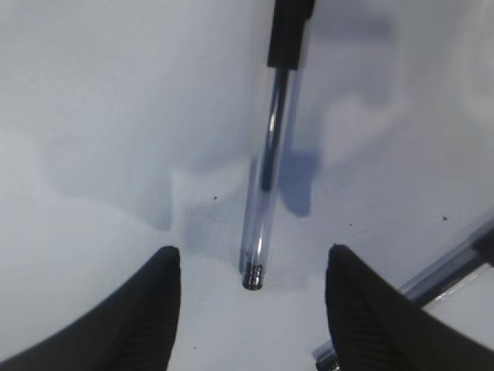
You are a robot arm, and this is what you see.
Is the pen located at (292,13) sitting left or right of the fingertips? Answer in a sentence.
The pen located at (292,13) is positioned to the gripper's right.
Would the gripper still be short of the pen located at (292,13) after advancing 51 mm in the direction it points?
no
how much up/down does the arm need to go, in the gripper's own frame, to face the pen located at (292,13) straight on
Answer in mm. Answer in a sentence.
The vertical component of the pen located at (292,13)'s offset from the gripper axis, in the wrist image, is 77 mm up.
